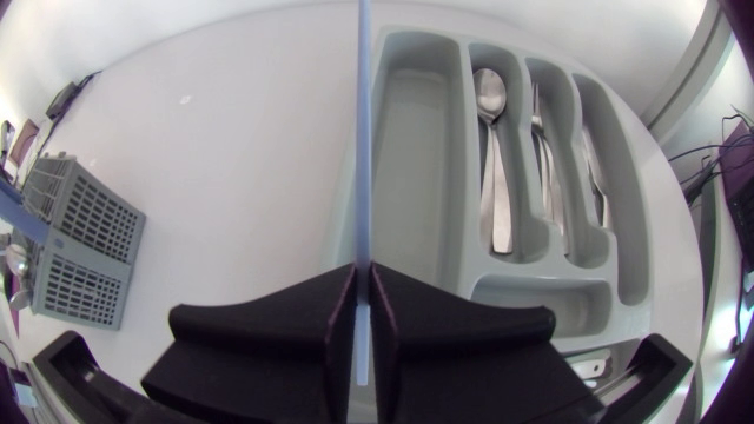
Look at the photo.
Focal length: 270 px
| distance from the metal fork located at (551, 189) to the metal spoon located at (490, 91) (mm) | 117 |
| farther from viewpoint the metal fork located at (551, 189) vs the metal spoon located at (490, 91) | metal spoon |
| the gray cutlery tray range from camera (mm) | 240 |
